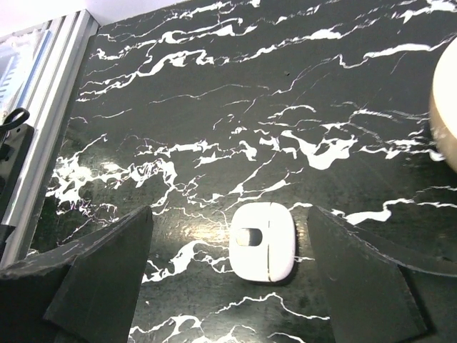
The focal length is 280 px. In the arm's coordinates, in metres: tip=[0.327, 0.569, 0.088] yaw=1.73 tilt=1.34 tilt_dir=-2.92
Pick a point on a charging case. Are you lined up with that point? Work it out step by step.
Charging case: at (262, 229)
Going straight down, the gripper lands at: (249, 233)
Gap right in the picture ≈ 0.009 m
Gap up in the picture ≈ 0.002 m
Picture right, in the arm's axes = (cos(yaw), sin(yaw)) = (cos(1.73), sin(1.73)) = (-0.159, 0.987)
Picture up, in the arm's axes = (-sin(yaw), cos(yaw)) = (-0.987, -0.159)
Move = gap right * picture right + gap up * picture up = 0.009 * (-0.159, 0.987) + 0.002 * (-0.987, -0.159) = (-0.003, 0.009) m
New position = tip + move = (0.327, 0.569) + (-0.003, 0.009) = (0.324, 0.578) m
Distance to move = sqrt((-0.003)^2 + 0.009^2) = 0.009 m
Lined up (within 0.02 m)? 0.009 < 0.02, so yes
